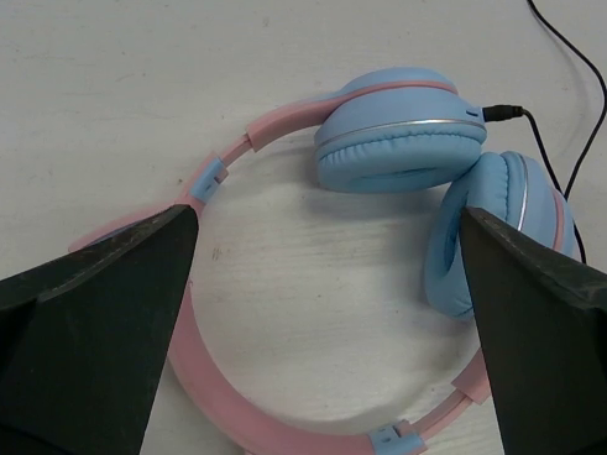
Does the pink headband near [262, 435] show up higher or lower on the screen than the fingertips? lower
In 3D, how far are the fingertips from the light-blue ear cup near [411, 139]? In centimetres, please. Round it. 9 cm
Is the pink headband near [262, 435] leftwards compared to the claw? yes
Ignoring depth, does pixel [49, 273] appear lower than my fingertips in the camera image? yes
